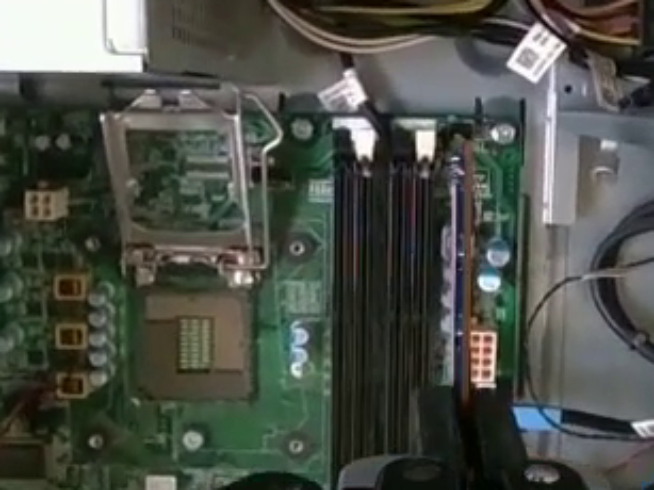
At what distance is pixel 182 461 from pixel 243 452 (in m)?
0.024

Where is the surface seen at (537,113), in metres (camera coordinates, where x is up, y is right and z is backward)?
(0.049, 0.078, -0.304)

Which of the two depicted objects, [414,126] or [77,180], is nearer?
[414,126]

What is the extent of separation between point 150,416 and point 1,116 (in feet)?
0.404

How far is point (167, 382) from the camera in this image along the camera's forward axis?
0.321 m

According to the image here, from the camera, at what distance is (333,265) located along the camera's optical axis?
1.000 ft

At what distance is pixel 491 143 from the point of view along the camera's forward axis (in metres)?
0.299

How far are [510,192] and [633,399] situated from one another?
0.099 metres

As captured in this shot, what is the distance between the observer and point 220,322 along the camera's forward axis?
31.6cm

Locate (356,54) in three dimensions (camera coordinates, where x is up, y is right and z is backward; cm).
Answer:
(7.0, 1.1, -30.5)

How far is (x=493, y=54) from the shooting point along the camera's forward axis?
0.303m

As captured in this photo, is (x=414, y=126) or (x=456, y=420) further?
(x=414, y=126)

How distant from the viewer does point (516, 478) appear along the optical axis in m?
0.118

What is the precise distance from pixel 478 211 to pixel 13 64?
181 mm

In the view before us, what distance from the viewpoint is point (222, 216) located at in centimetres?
31.1

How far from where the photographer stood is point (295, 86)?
1.018ft

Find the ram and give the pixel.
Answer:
(463, 295)

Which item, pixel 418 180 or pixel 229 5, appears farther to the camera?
pixel 418 180
